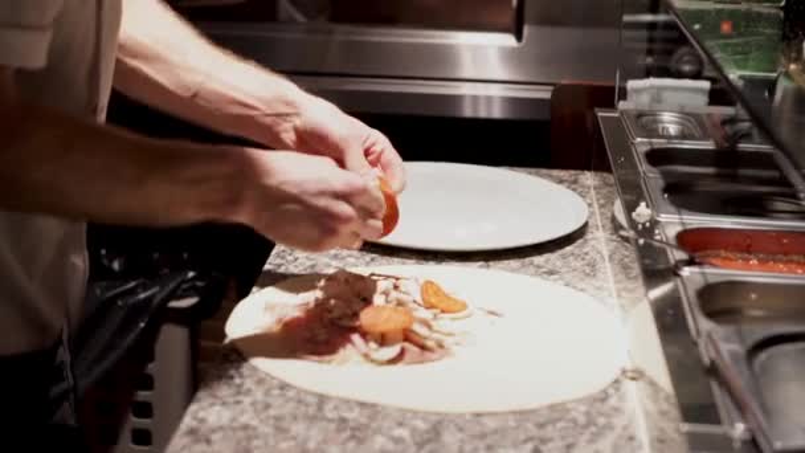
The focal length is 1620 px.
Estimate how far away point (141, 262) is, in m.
2.37
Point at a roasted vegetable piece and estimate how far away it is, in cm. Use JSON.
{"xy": [385, 319], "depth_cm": 135.5}
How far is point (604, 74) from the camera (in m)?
2.31
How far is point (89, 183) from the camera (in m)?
1.24
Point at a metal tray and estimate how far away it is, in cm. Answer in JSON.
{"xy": [710, 162], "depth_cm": 162.9}
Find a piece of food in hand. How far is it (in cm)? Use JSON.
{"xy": [389, 207], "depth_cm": 144.8}
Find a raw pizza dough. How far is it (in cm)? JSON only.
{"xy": [477, 372], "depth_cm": 131.8}
